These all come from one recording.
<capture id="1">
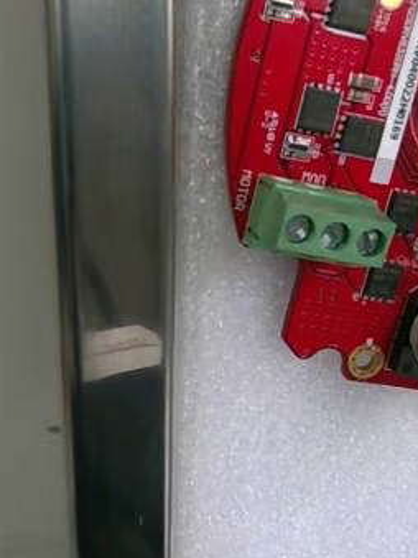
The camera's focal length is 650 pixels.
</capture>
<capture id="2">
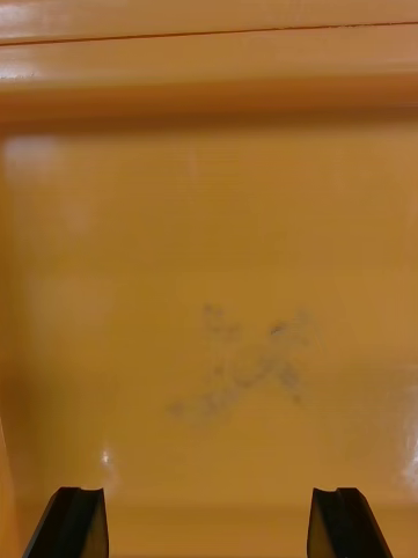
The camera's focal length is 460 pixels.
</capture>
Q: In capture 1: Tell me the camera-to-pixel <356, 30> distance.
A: Roughly 10.8 cm.
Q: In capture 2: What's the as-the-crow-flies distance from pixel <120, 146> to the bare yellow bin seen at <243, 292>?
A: That's roughly 9.5 cm.
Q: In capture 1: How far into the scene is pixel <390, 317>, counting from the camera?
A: Estimated at 12.4 cm.
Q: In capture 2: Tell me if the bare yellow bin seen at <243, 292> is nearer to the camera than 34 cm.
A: yep
